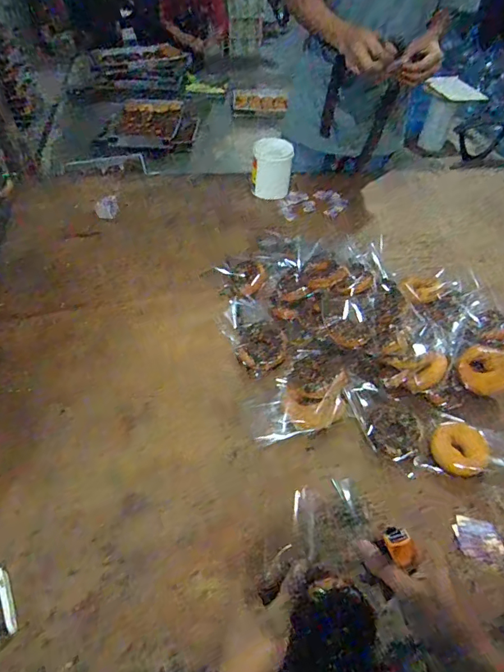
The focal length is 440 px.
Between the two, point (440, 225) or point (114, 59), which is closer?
point (440, 225)

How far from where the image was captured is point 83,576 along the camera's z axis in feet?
1.961

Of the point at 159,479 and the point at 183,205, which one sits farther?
the point at 183,205

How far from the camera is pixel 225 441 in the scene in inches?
28.56

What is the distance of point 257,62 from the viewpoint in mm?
1337

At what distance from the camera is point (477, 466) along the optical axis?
0.719 m

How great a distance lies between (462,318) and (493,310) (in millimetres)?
79

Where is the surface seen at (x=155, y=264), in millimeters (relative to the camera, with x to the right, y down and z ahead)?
(-239, -176, 1089)

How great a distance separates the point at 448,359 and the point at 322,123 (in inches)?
34.58

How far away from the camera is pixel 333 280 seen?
80.6cm

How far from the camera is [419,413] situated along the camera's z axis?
29.88 inches

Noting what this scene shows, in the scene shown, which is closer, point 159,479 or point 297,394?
point 159,479

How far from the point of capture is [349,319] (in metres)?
0.792

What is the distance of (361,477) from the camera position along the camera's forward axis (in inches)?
27.77

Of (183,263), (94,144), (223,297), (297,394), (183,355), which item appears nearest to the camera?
(297,394)

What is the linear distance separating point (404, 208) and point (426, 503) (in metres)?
0.884

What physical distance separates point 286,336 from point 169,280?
13.55 inches

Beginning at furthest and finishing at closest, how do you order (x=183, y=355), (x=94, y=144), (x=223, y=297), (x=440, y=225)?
(x=94, y=144), (x=440, y=225), (x=223, y=297), (x=183, y=355)

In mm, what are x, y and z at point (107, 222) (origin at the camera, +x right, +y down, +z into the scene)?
(-388, -304, 1187)

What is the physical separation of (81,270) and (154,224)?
24.2 cm

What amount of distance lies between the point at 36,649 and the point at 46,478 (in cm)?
23.2

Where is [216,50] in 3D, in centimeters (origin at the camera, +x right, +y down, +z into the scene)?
(-10.7, -86.7, 134.3)

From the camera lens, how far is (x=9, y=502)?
26.51 inches
